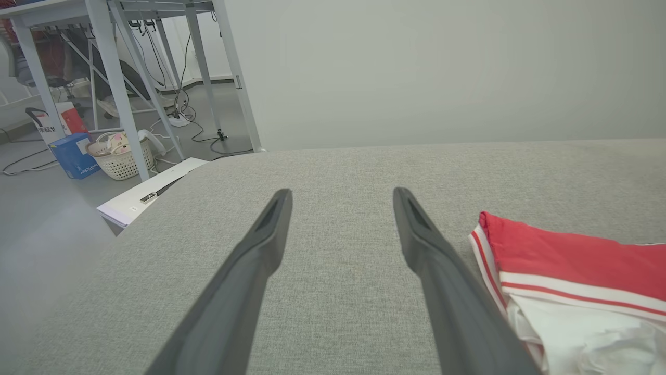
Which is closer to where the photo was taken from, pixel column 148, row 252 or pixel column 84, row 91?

Pixel column 148, row 252

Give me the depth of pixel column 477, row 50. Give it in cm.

50.1 cm

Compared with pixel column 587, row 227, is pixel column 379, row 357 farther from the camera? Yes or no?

No

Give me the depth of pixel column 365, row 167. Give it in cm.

35.7 cm

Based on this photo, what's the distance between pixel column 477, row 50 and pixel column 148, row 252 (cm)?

64.1 cm

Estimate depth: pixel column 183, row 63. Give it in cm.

219.8 cm

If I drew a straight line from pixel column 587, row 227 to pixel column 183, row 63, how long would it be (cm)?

272.1 cm

